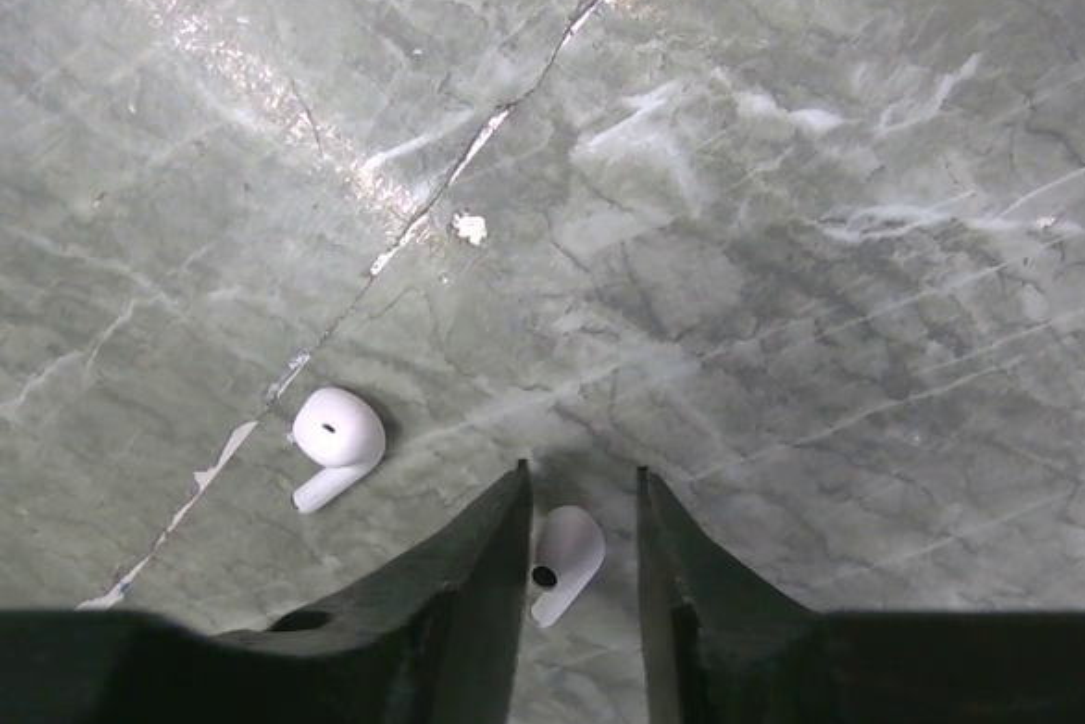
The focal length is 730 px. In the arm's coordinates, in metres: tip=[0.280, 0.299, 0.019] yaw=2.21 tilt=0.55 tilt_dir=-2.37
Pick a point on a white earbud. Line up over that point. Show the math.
White earbud: at (339, 432)
Going straight down, the gripper lands at: (583, 479)
Offset right in the picture: about -0.046 m
Offset up in the picture: about 0.015 m
Picture right, in the arm's axes = (cos(yaw), sin(yaw)) = (cos(2.21), sin(2.21)) = (-0.597, 0.803)
Picture up, in the arm's axes = (-sin(yaw), cos(yaw)) = (-0.803, -0.597)
Move = offset right * picture right + offset up * picture up = -0.046 * (-0.597, 0.803) + 0.015 * (-0.803, -0.597) = (0.015, -0.046) m
Goal = tip + move = (0.280, 0.299) + (0.015, -0.046) = (0.295, 0.253) m
Length of the move = sqrt(0.015^2 + (-0.046)^2) = 0.048 m
Lined up already (within 0.02 m)? 0.048 >= 0.02, so no
